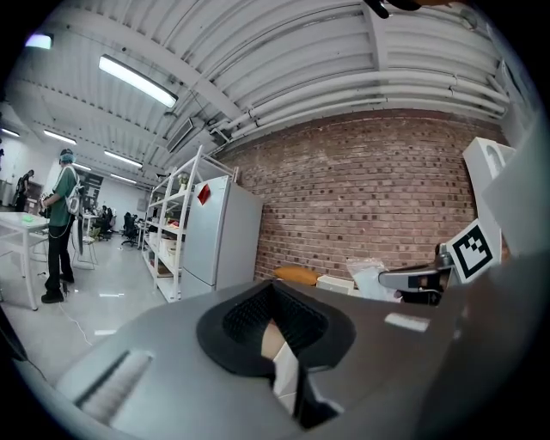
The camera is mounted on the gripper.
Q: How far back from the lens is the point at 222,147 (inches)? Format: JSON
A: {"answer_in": 81.6}
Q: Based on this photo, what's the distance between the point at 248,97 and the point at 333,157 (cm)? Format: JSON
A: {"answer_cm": 149.3}
